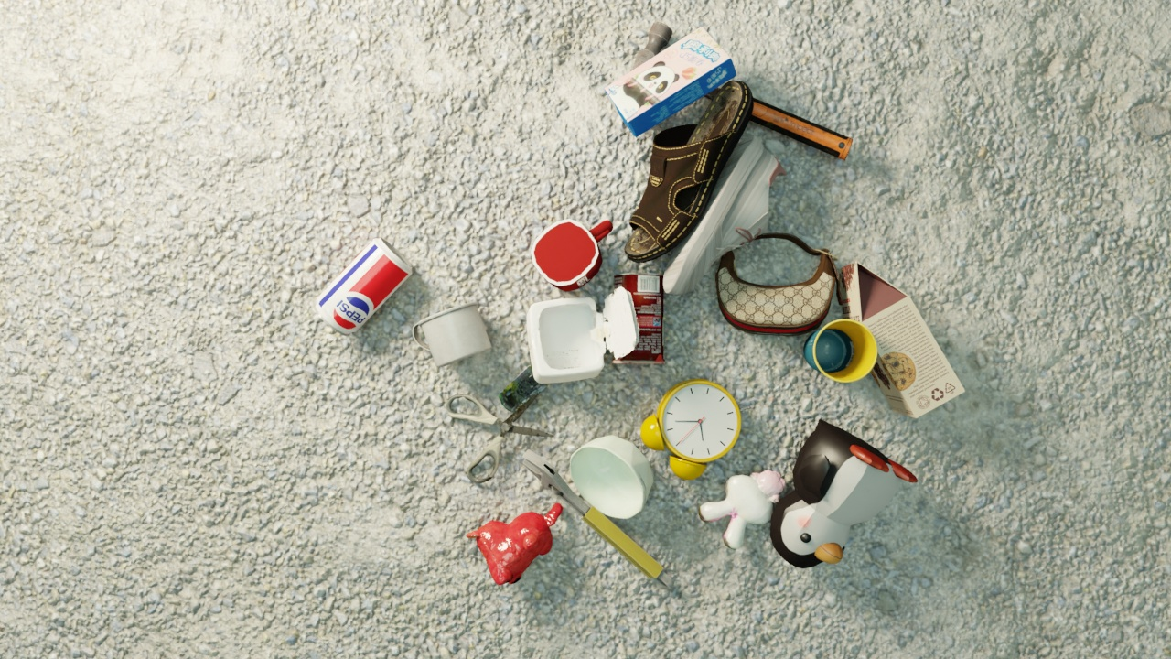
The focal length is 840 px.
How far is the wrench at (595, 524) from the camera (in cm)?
113.6
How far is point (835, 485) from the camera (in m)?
1.028
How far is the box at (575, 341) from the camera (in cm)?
110.0
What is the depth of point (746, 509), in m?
1.117
